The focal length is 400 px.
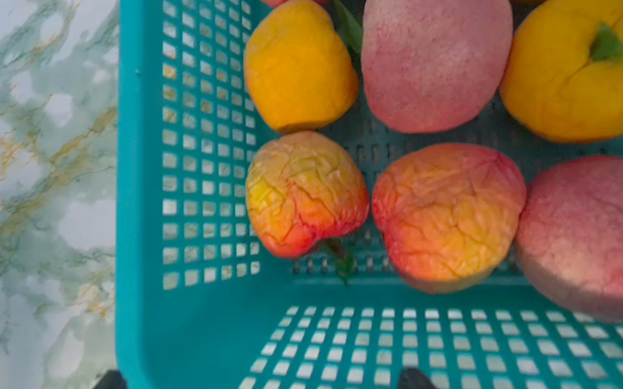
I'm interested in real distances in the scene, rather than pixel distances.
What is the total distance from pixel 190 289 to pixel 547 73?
183mm

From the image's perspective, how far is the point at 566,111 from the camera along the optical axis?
0.19 metres

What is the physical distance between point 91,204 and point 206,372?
7.88 inches

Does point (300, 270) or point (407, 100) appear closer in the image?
point (407, 100)

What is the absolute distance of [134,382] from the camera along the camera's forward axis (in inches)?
5.94

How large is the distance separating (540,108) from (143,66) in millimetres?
181

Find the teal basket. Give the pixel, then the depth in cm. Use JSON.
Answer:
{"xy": [337, 373], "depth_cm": 16.2}

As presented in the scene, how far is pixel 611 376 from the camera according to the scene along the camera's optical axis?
157 millimetres

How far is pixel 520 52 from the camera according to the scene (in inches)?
7.71

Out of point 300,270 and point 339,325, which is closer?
point 339,325

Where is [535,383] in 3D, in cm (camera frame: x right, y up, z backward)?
(7.4, -6.0, -15.4)

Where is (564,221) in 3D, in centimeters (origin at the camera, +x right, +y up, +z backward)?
(9.8, -0.9, -17.7)

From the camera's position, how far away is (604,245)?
0.17 m

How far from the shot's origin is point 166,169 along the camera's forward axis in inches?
7.00

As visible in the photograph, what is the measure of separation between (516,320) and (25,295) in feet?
1.13

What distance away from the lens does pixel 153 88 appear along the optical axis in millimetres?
175

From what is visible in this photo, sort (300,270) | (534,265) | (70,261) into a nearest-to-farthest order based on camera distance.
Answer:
(534,265) → (300,270) → (70,261)

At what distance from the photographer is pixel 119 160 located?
0.17 m

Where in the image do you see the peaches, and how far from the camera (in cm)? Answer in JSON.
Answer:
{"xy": [435, 46], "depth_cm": 18.1}
